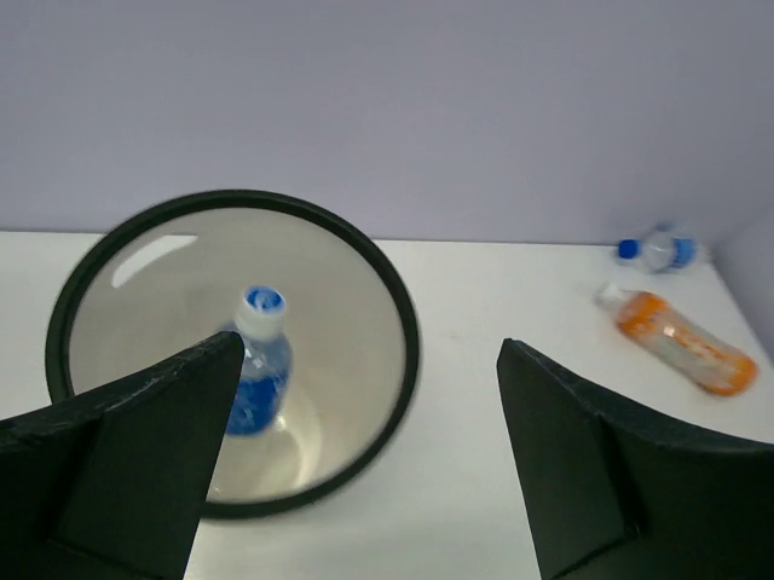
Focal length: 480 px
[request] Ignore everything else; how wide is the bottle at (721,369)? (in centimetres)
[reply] 6.3 centimetres
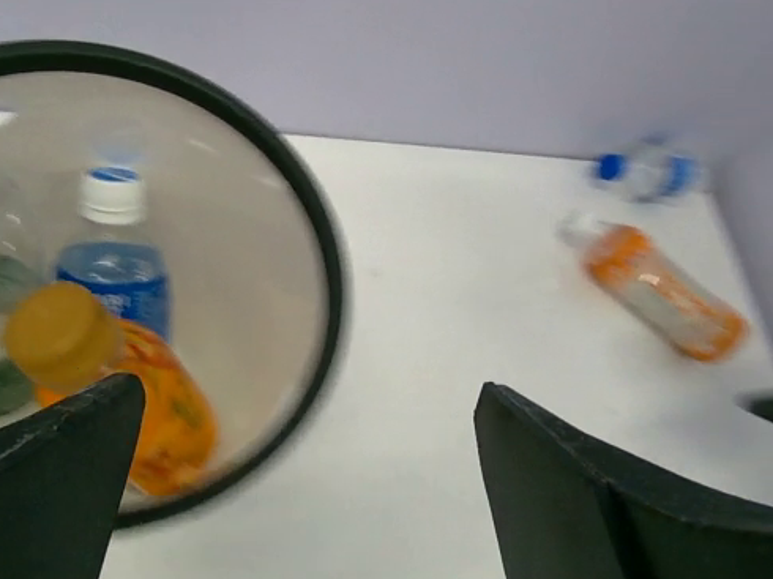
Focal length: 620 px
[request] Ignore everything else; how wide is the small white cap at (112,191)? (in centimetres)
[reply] 3.1 centimetres
